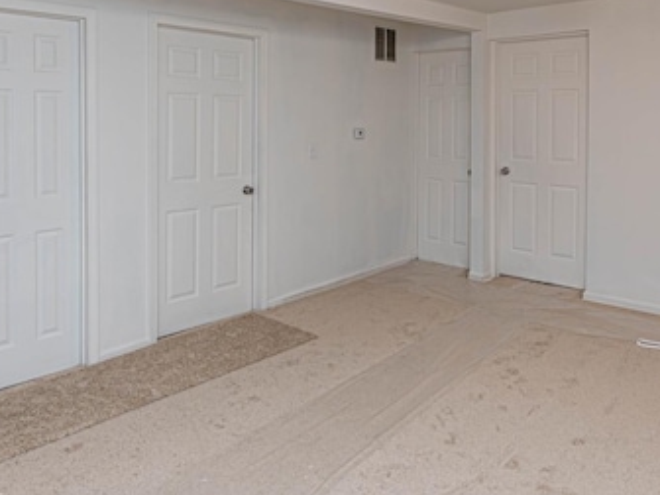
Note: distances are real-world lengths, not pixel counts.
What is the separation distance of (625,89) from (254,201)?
2744mm

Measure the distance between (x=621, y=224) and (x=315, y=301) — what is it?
91.2 inches

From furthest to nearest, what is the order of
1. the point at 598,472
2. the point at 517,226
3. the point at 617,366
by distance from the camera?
the point at 517,226 > the point at 617,366 > the point at 598,472

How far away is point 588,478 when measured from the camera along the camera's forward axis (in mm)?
2521

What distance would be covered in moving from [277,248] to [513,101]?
2.30 m

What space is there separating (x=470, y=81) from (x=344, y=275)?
1.97 meters

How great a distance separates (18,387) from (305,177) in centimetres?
241

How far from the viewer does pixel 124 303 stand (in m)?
3.94

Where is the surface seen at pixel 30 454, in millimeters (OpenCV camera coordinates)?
(-1211, 837, 2831)

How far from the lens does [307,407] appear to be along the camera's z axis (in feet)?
10.5

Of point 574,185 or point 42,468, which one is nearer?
point 42,468

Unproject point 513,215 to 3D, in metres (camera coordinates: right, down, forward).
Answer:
(1.56, -0.28, 5.50)

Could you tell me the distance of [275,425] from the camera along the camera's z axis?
9.97 feet

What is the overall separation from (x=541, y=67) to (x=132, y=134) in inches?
126

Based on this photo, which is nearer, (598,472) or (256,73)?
(598,472)

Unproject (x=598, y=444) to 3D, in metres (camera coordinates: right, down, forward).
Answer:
(1.13, 0.83, 2.77)

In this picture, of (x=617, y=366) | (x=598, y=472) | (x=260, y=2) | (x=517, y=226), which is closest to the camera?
(x=598, y=472)

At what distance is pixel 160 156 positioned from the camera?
13.4 ft

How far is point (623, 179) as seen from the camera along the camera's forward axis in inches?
182

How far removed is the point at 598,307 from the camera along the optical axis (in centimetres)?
472

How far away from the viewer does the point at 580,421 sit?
9.79ft

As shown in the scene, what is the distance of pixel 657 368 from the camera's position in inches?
141

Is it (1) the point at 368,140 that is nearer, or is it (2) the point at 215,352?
(2) the point at 215,352
